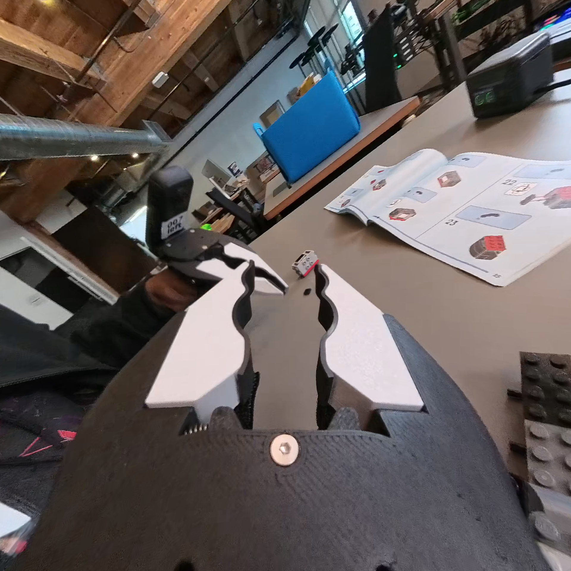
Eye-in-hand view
> The spot at pixel (119, 261) vs the spot at pixel (56, 107), which is nearer the lens? Return JSON.
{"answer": "spot at pixel (119, 261)"}
> The spot at pixel (171, 304): how much farther than the spot at pixel (521, 281)? Use centimetres. Return JSON.
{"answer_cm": 17.3}
> Tell me the distance from the viewpoint to the spot at pixel (517, 254). Use centimetres. Return JSON.
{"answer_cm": 16.6}
> From the camera, how far is the spot at pixel (342, 227)? Use centimetres. Return JSON.
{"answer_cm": 37.8}
> distance camera the spot at pixel (508, 152)
Use centimetres. Return JSON.
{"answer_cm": 25.3}
> How long would a straight line from the spot at pixel (171, 304) to the spot at pixel (56, 107) be? Use centimetres. Return JSON.
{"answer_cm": 515.6}
> Not the pixel distance, the real one: how far is the spot at pixel (517, 254) from the spot at pixel (119, 261)? Use centimetres. Return JSON.
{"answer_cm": 255.4}
